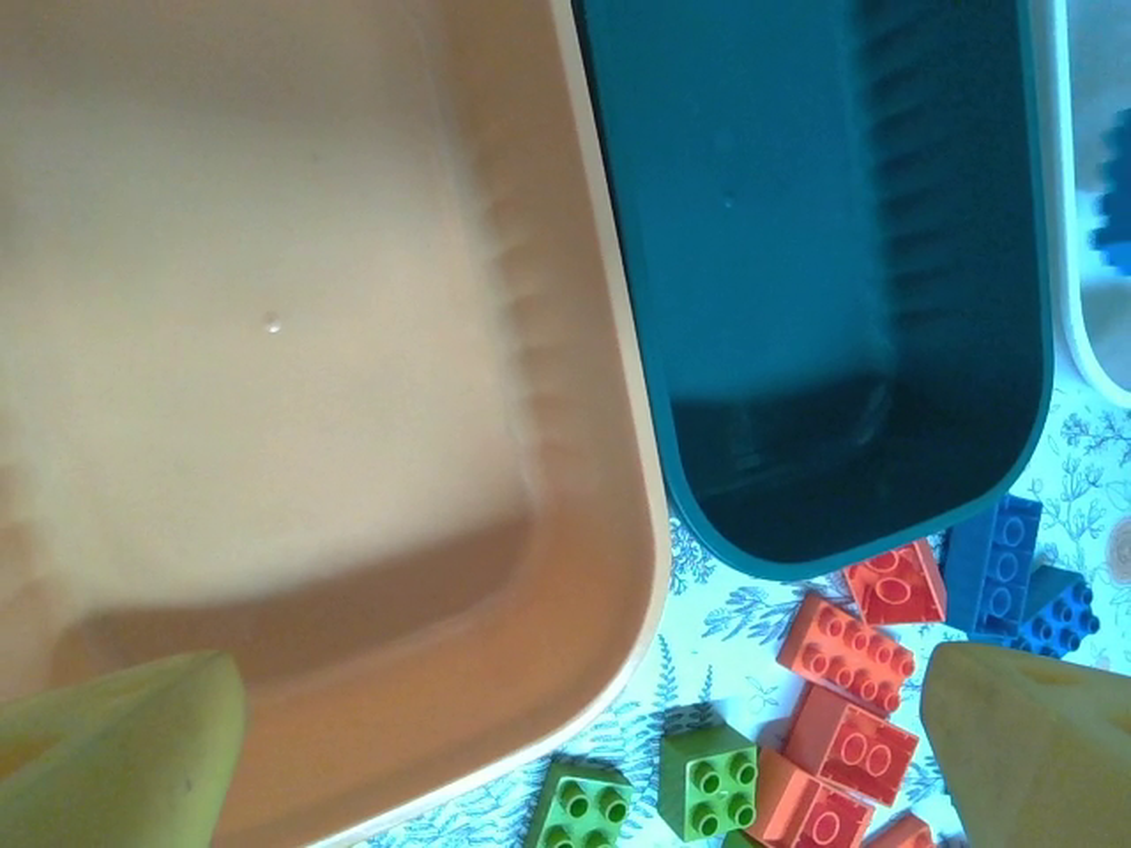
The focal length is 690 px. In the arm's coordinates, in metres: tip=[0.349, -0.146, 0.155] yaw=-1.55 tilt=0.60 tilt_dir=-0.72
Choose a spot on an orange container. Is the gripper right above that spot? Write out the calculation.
Orange container: pixel (327, 428)
Going straight down, the gripper lands at: (402, 527)
Gap right in the image ≈ -0.021 m
Gap up in the image ≈ 0.031 m
Image right, in the arm's axes = (cos(yaw), sin(yaw)) = (cos(-1.55), sin(-1.55)) = (0.021, -1.000)
Image up, in the arm's axes = (-sin(yaw), cos(yaw)) = (1.000, 0.021)
Move = gap right × image right + gap up × image up = -0.021 × (0.021, -1.000) + 0.031 × (1.000, 0.021) = (0.031, 0.022) m
New position = tip + move = (0.349, -0.146) + (0.031, 0.022) = (0.380, -0.124) m
Distance to move = √(0.031² + 0.022²) = 0.038 m
Lined up (within 0.02 m)? 0.038 ≥ 0.02, so no
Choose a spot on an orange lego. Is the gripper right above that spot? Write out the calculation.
Orange lego: pixel (834, 649)
Going straight down, the gripper lands at: (402, 527)
Gap right in the image ≈ 0.175 m
Gap up in the image ≈ -0.065 m
Image right, in the arm's axes = (cos(yaw), sin(yaw)) = (cos(-1.55), sin(-1.55)) = (0.021, -1.000)
Image up, in the arm's axes = (-sin(yaw), cos(yaw)) = (1.000, 0.021)
Move = gap right × image right + gap up × image up = 0.175 × (0.021, -1.000) + (-0.065) × (1.000, 0.021) = (-0.061, -0.176) m
New position = tip + move = (0.349, -0.146) + (-0.061, -0.176) = (0.288, -0.322) m
Distance to move = √((-0.061)² + (-0.176)²) = 0.186 m
Lined up (within 0.02 m)? 0.186 ≥ 0.02, so no
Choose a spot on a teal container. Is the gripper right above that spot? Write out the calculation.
Teal container: pixel (822, 166)
Going straight down, the gripper lands at: (402, 527)
Gap right in the image ≈ 0.168 m
Gap up in the image ≈ 0.133 m
Image right, in the arm's axes = (cos(yaw), sin(yaw)) = (cos(-1.55), sin(-1.55)) = (0.021, -1.000)
Image up, in the arm's axes = (-sin(yaw), cos(yaw)) = (1.000, 0.021)
Move = gap right × image right + gap up × image up = 0.168 × (0.021, -1.000) + 0.133 × (1.000, 0.021) = (0.137, -0.165) m
New position = tip + move = (0.349, -0.146) + (0.137, -0.165) = (0.486, -0.311) m
Distance to move = √(0.137² + (-0.165)²) = 0.214 m
Lined up (within 0.02 m)? 0.214 ≥ 0.02, so no
